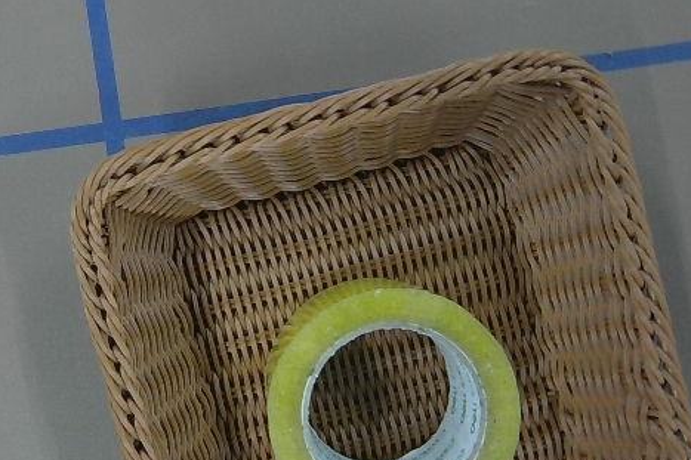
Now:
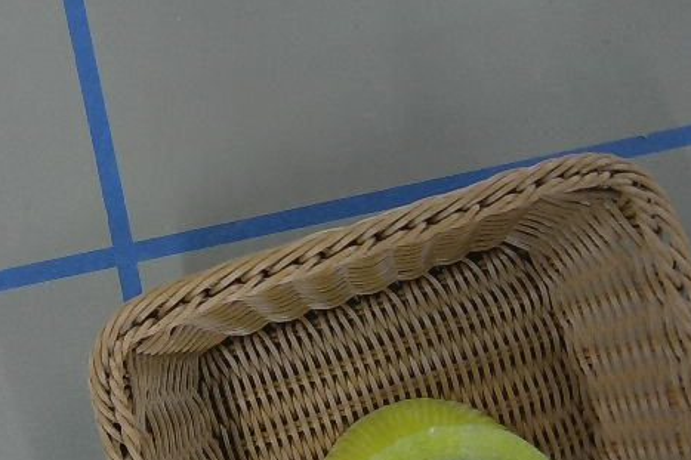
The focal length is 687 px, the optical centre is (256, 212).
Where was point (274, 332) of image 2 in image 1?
[246, 209]
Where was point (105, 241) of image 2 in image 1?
[95, 117]
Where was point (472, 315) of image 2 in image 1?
[431, 206]
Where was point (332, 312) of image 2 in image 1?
[301, 195]
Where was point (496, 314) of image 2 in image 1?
[453, 206]
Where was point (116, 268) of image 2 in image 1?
[104, 143]
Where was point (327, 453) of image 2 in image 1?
[287, 321]
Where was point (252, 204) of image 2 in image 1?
[235, 93]
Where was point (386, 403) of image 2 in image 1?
[345, 279]
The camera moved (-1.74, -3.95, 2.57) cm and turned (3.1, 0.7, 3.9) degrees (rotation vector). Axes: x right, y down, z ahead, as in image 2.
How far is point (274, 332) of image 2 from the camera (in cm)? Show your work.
In image 1: (246, 209)
Lens distortion: small
With the camera's turn undone = (246, 209) rotated by (-3.1, -0.7, -3.9) degrees = (239, 247)
Disparity in y = 247 - 332 = -85 px
Pixels from centre = 247 - 212 = 35 px
Depth = (focal length * move down - pixels from centre * move ahead) / disparity = (687 * (-3.95) - 35 * 2.57) / (-85) = (-2713.65 - 89.95) / (-85) = -2803.6 / (-85) = 33.0 cm
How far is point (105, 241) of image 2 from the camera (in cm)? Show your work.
In image 1: (95, 117)
Lens distortion: small
With the camera's turn undone = (95, 117) rotated by (-3.1, -0.7, -3.9) degrees = (82, 166)
Disparity in y = 166 - 241 = -75 px
Pixels from centre = 166 - 212 = -46 px
Depth = (focal length * move down - pixels from centre * move ahead) / disparity = (687 * (-3.95) - (-46) * 2.57) / (-75) = (-2713.65 - (-118.22)) / (-75) = -2595.43 / (-75) = 34.6 cm
